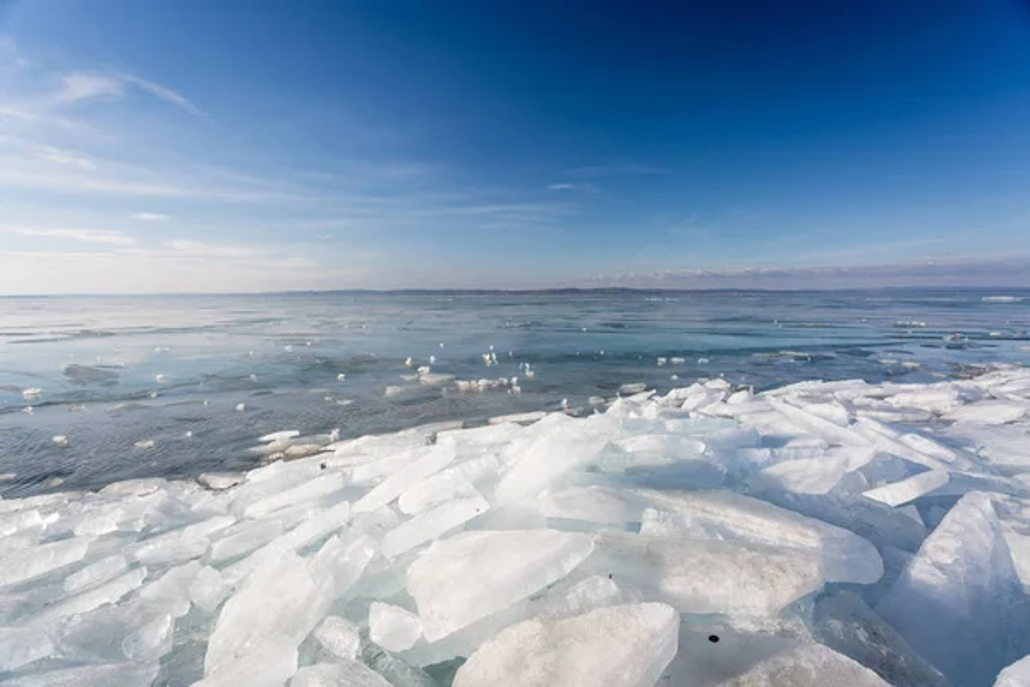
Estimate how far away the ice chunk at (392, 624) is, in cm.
152.7
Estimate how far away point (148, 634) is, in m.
1.71
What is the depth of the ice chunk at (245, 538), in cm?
245.3
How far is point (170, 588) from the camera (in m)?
2.01
